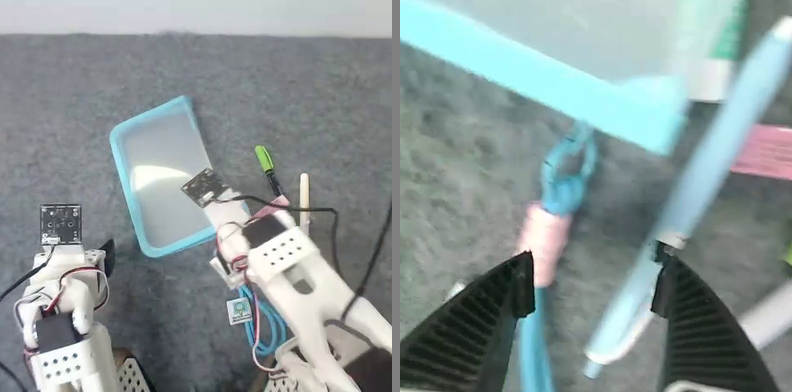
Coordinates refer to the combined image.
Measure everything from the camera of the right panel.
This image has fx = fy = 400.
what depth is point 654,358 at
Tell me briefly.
It's 6.8 in away.
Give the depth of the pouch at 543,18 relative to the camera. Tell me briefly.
About 5.1 in from the camera.
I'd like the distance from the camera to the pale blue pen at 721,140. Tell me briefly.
About 5.0 in from the camera.
